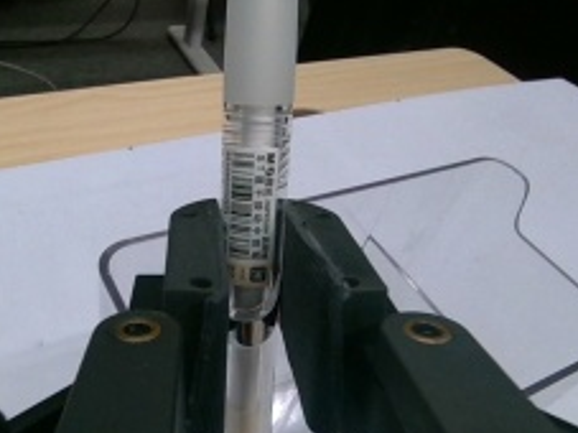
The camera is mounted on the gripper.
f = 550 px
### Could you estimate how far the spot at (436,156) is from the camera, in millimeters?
In this image, the depth of the spot at (436,156) is roughly 367 millimeters.

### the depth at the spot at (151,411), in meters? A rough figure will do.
The camera is separated from the spot at (151,411) by 0.06 meters.

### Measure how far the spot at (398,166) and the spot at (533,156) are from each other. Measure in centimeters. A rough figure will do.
The estimated distance from the spot at (533,156) to the spot at (398,166) is 11 centimeters.

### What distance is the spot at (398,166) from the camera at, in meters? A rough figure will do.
Seen from the camera, the spot at (398,166) lies at a depth of 0.35 meters.

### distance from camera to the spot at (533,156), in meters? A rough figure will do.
Seen from the camera, the spot at (533,156) lies at a depth of 0.40 meters.

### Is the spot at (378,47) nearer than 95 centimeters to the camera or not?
no

